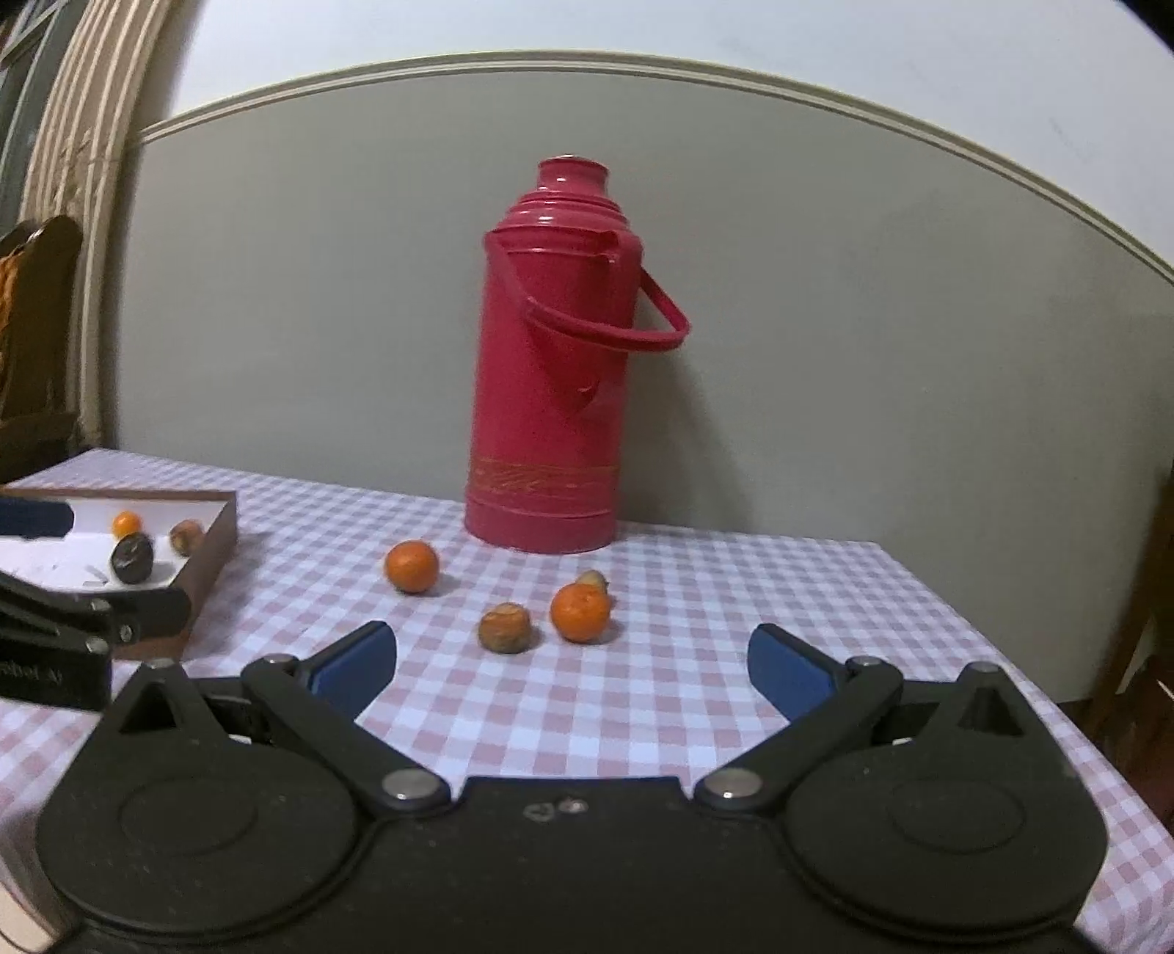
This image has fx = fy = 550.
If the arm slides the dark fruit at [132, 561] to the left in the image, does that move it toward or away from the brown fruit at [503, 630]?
Away from.
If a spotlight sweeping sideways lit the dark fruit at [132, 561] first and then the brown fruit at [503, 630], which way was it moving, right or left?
Right.
